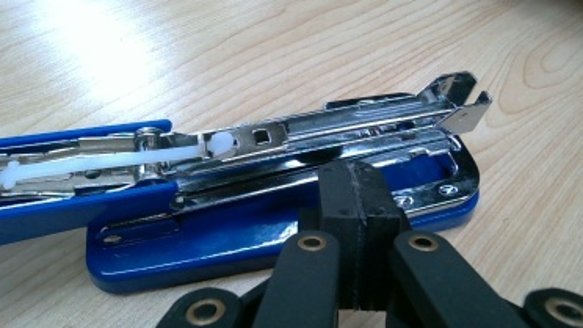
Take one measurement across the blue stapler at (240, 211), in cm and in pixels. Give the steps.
Real span ≈ 4.3 cm
Edge pixels: (228, 129), (249, 269)
Span in the image = √((249 - 228)² + (269 - 129)²) = 142 px
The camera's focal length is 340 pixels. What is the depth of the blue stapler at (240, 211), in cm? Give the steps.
Distance from the camera = focal length × real span / span in the image = 340 × 4.3 / 142 = 10.3 cm
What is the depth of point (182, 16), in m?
0.185
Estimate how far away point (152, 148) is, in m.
0.095
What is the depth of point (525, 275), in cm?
12.0
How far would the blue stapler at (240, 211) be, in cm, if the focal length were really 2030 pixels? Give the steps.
Distance from the camera = focal length × real span / span in the image = 2030 × 4.3 / 142 = 61.5 cm
